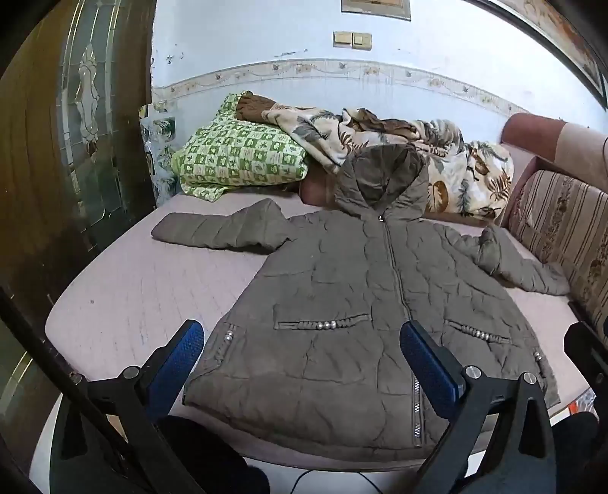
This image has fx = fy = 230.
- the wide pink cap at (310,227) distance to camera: Can't see any wide pink cap.
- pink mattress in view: Yes.
